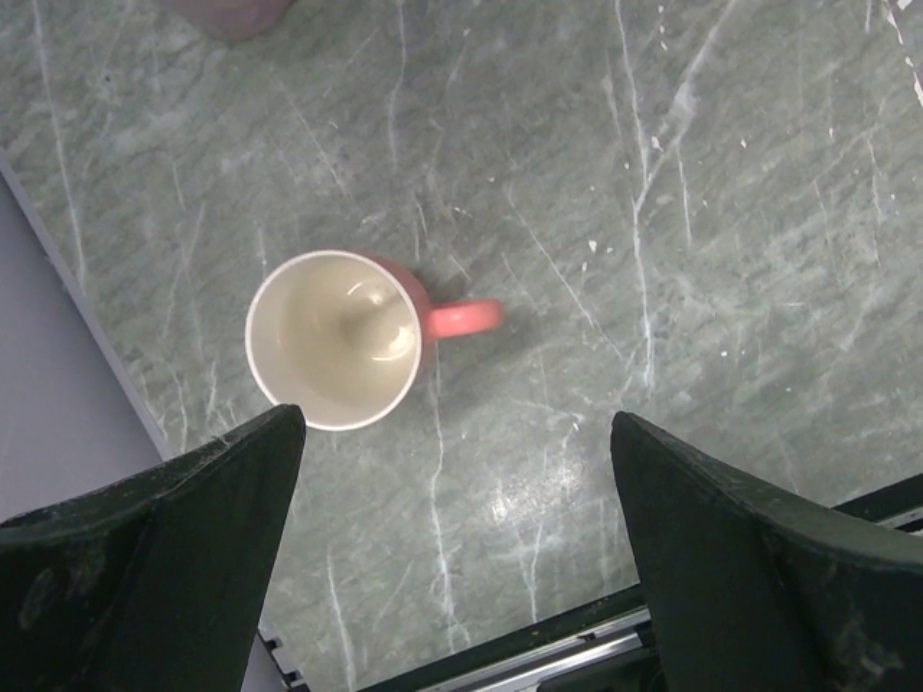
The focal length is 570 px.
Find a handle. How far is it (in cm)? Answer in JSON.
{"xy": [463, 317], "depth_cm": 25.9}
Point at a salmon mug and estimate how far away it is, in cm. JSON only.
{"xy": [343, 325], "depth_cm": 35.3}
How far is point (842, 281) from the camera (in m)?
0.324
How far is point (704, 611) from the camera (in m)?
0.096
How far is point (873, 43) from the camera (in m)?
0.303
